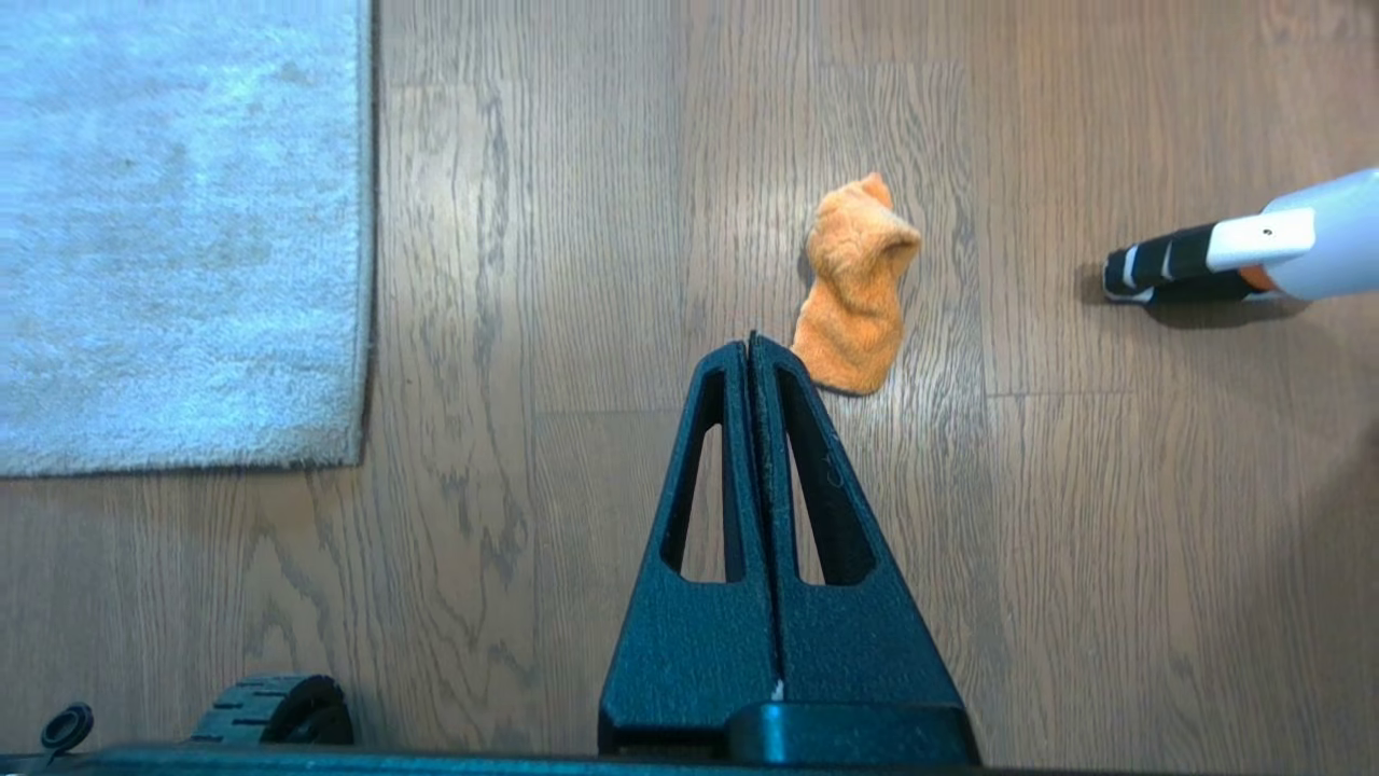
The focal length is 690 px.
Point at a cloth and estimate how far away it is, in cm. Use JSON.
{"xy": [864, 240], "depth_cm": 52.1}
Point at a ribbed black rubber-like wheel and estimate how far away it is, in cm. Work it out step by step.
Position in the image: (284, 707)
Endpoints: (210, 709), (347, 709)
Apparent span = 347 − 210 = 137 px
True span ≈ 10.1 cm
Depth = focal length × true span / apparent span = 690 × 10.1 / 137 = 50.9 cm
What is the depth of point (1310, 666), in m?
0.553
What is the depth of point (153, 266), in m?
0.596
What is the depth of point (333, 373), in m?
0.577
